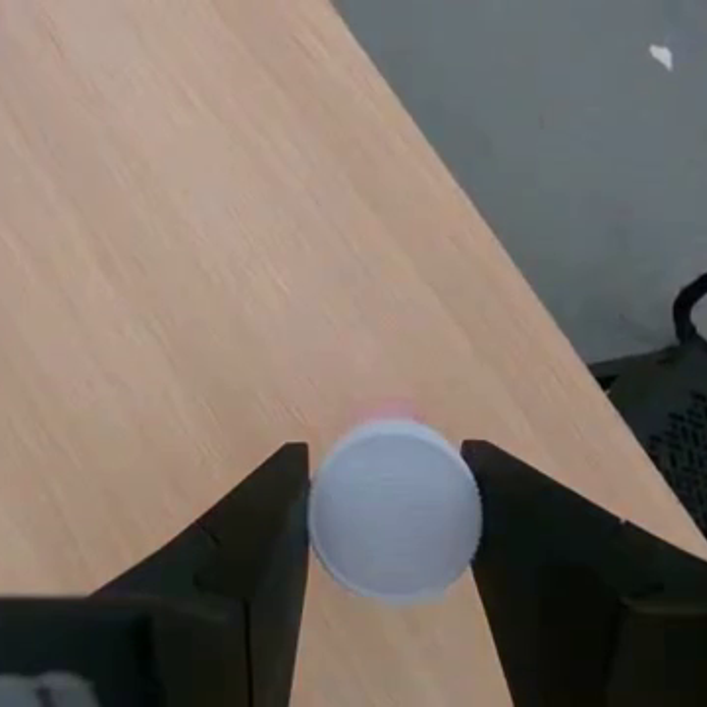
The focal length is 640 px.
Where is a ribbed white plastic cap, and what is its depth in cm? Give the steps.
Position in the image: (393, 493)
Endpoints: (394, 419), (394, 601)
Span in the image = 601 - 419 = 182 px
Real span ≈ 2.7 cm
Distance = focal length × real span / span in the image = 640 × 2.7 / 182 = 9.5 cm
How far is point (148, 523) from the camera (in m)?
0.164
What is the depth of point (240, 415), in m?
0.168
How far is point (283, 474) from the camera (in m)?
0.090
